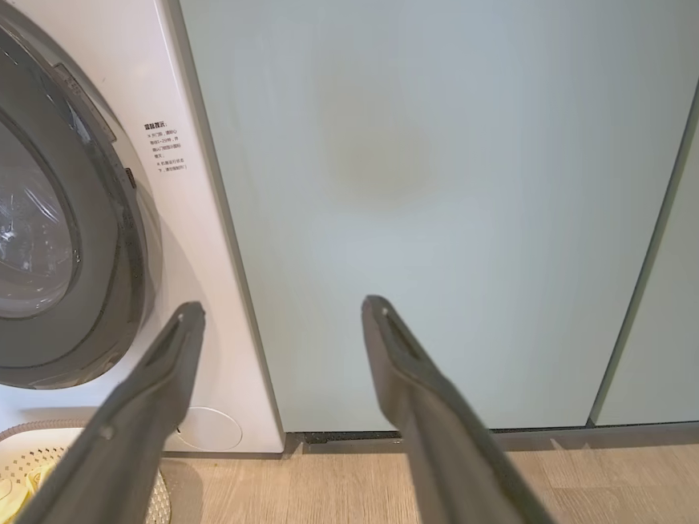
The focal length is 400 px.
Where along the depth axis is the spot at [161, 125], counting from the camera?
33.2cm
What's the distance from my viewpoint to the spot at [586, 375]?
52.4cm
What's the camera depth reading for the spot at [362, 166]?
36.6cm
